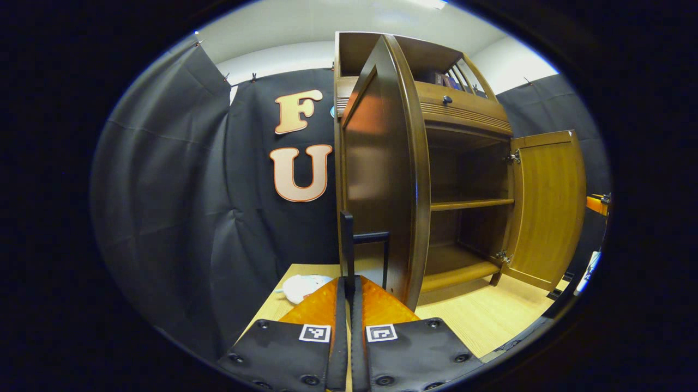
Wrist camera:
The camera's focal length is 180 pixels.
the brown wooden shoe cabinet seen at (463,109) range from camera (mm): 348
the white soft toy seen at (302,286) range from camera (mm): 505
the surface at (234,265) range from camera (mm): 732
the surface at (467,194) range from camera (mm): 660
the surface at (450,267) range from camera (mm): 543
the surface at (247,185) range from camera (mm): 859
